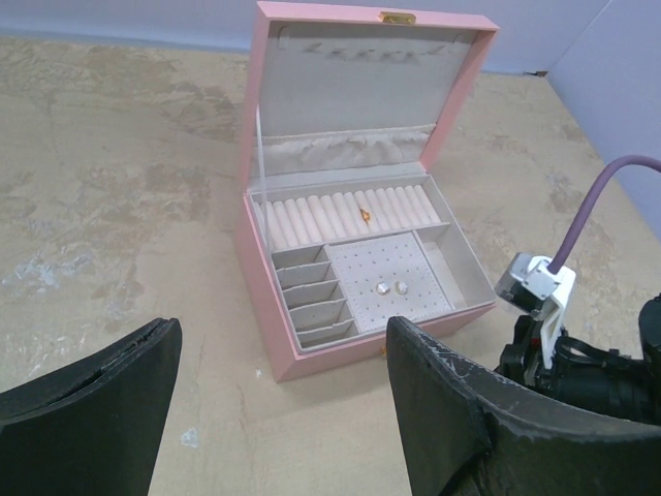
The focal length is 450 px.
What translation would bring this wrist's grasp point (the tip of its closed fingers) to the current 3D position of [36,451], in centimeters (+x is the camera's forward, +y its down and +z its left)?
(-8.2, 0.5, 2.9)

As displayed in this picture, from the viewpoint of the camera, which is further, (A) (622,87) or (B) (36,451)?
(A) (622,87)

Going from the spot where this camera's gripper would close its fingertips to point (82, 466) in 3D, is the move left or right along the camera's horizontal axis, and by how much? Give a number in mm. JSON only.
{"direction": "left", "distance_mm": 30}

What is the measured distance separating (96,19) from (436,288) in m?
0.577

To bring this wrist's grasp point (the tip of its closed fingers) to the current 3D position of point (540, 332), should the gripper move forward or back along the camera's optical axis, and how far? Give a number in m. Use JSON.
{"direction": "forward", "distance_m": 0.186}

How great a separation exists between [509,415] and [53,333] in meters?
0.425

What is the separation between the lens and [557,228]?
0.685m

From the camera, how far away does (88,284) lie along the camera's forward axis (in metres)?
0.417

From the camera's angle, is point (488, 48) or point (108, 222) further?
point (108, 222)

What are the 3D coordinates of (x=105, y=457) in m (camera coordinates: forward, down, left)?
(0.089, 0.044, 0.047)

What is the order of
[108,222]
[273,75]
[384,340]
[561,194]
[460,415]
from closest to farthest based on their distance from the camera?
[460,415], [273,75], [384,340], [108,222], [561,194]

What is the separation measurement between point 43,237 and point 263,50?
29.0cm

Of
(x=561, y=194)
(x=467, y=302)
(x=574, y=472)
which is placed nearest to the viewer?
(x=574, y=472)

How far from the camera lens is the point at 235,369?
0.423 m

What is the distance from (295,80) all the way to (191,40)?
1.225ft

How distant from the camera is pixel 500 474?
6.5 centimetres

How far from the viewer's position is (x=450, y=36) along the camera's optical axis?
411mm

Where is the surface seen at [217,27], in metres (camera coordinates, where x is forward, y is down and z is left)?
(0.659, -0.332, 0.171)

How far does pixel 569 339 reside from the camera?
0.351m

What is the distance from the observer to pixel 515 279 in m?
0.322

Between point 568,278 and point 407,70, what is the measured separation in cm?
23.4

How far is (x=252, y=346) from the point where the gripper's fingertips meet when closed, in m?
0.309

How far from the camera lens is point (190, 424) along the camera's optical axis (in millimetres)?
386

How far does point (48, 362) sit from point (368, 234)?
0.322 metres

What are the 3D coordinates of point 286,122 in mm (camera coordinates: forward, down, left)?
(411, -116, 41)

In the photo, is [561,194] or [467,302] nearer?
[467,302]

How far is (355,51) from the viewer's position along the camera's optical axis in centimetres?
38.2
